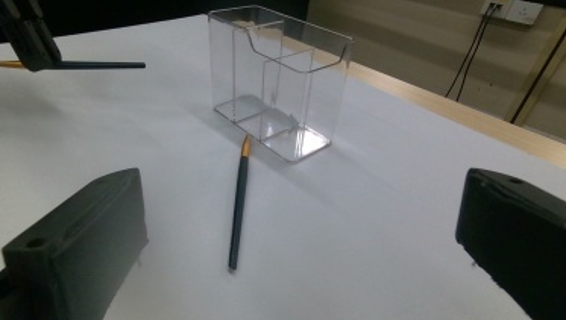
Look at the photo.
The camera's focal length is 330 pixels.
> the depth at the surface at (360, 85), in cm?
43.3
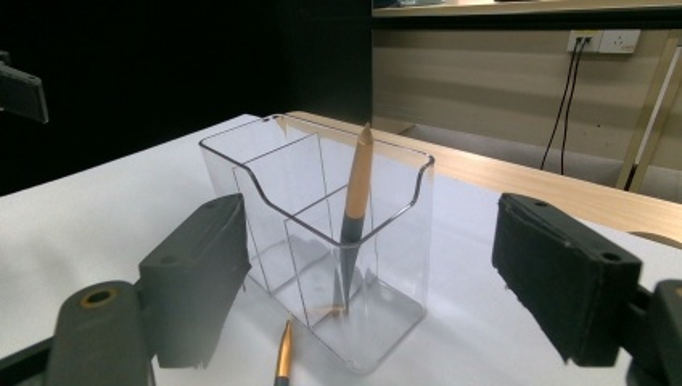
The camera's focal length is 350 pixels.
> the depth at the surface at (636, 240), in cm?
23.7
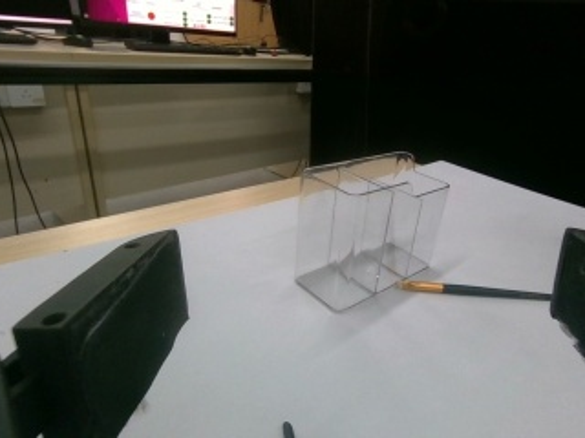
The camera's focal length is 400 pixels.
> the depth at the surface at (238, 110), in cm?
169.2
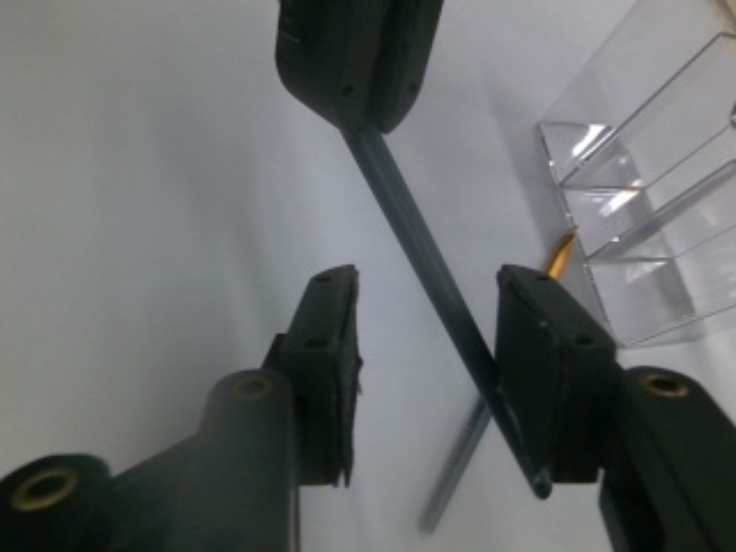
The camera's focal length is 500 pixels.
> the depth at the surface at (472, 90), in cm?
25.8
